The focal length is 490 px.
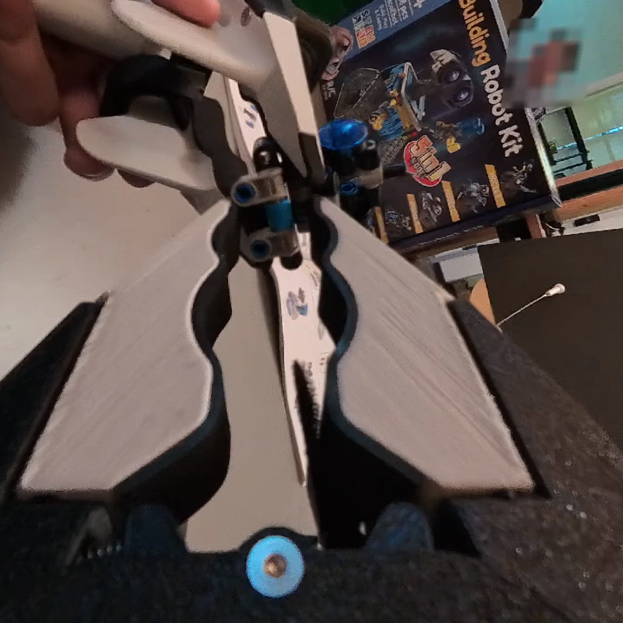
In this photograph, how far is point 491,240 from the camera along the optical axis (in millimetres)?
1242

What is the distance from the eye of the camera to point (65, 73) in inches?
6.91

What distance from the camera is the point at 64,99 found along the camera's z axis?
0.177 m

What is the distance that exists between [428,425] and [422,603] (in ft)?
0.083

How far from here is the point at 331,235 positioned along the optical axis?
11.5 cm

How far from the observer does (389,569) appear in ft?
0.182

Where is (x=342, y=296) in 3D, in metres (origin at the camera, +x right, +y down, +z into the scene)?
(0.006, -0.004, 0.100)

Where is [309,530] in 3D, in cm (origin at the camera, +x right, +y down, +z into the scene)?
(-0.3, 15.9, 38.7)

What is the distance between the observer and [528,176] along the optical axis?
495 mm

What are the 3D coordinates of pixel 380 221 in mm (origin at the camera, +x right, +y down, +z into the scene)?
(81, -112, 585)

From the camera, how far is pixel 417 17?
0.556 m

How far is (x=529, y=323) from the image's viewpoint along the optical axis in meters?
0.522

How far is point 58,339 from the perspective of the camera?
8.4 cm
